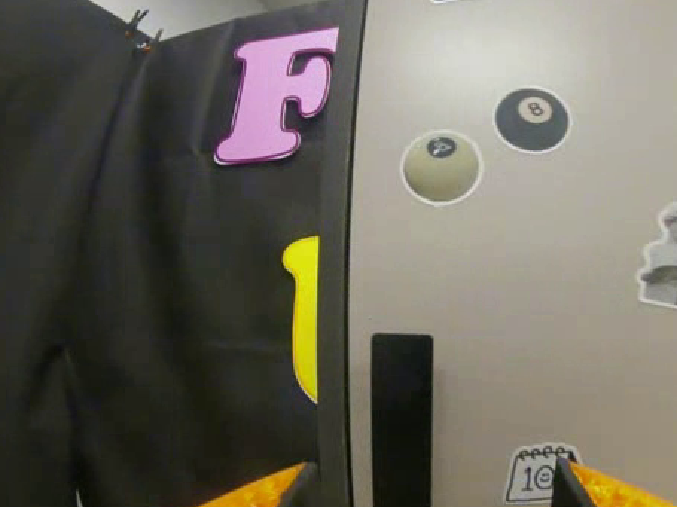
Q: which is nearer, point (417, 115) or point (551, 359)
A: Point (551, 359)
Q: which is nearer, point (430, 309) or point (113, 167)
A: Point (430, 309)
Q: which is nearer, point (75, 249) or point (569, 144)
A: Point (569, 144)
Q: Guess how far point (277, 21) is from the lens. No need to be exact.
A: 865 millimeters
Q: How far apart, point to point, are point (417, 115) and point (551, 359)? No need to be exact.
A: 160 millimeters
